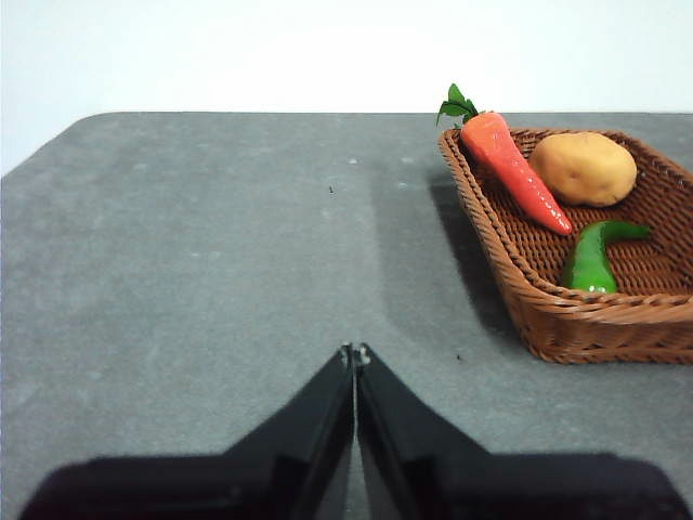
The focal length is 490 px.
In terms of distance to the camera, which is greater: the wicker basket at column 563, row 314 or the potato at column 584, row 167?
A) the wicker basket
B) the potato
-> B
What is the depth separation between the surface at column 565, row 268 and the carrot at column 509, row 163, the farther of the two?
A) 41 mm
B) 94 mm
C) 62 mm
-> B
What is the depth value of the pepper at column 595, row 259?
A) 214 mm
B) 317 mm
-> B
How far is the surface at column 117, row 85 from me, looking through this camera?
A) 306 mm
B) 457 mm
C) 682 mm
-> C
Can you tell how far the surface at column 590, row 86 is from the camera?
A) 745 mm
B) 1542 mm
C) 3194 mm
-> A
